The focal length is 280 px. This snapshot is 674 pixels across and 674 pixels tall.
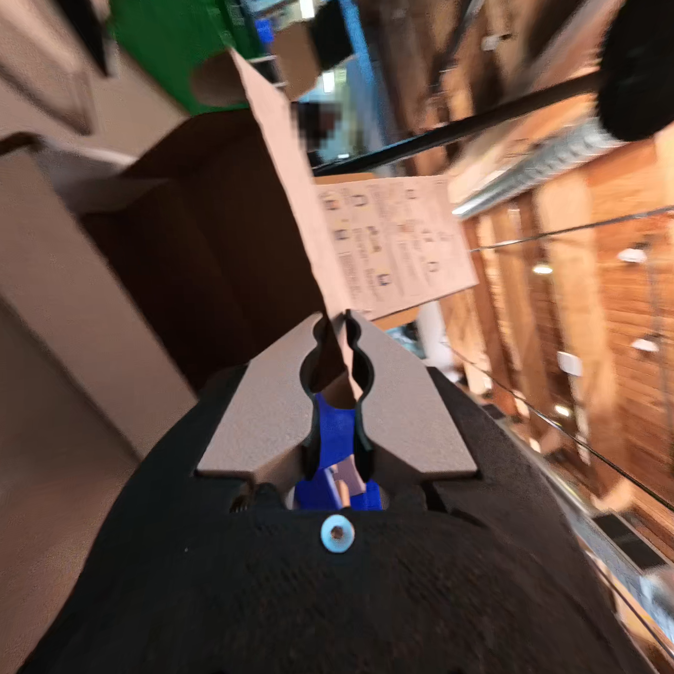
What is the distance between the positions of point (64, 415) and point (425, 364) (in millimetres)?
163

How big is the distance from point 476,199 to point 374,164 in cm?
328.8

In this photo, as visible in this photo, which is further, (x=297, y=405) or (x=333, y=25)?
(x=333, y=25)

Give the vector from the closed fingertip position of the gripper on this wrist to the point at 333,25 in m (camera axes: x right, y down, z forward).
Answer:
(-0.018, -1.678, 1.382)

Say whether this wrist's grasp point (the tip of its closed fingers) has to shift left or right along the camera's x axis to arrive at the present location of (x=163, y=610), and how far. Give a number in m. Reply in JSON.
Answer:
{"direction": "left", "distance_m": 0.025}

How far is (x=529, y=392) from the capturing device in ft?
15.23

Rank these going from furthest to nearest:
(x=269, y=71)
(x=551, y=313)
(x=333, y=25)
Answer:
(x=551, y=313) > (x=269, y=71) > (x=333, y=25)

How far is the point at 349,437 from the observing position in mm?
377

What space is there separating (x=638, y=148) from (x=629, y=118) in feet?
7.40

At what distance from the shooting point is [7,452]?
10.8 cm

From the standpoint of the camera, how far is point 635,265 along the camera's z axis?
2.63 meters

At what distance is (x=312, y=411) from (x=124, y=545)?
4.5 cm

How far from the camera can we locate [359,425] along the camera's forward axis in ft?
0.24

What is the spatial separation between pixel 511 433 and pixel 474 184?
13.226ft

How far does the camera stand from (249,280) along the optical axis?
0.20m

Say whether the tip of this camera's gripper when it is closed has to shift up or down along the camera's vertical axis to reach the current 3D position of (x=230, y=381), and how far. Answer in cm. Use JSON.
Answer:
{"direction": "down", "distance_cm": 2.8}

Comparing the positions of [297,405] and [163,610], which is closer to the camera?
[163,610]

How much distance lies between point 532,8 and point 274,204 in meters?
4.38

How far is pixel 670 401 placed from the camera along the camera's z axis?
2.63 meters

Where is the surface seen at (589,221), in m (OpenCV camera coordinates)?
(2.614, -1.195, 2.922)

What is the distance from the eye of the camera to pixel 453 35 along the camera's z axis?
3451 millimetres

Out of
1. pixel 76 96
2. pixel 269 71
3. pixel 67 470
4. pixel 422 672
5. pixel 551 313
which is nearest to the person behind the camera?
pixel 422 672

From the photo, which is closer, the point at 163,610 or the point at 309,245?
the point at 163,610

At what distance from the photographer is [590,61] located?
1.83 metres

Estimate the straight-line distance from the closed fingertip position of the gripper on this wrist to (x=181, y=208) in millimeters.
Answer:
133

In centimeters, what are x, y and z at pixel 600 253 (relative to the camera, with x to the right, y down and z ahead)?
(274.1, -86.4, 294.3)

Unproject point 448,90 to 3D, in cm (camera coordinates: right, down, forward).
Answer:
(184.0, -406.6, 466.9)
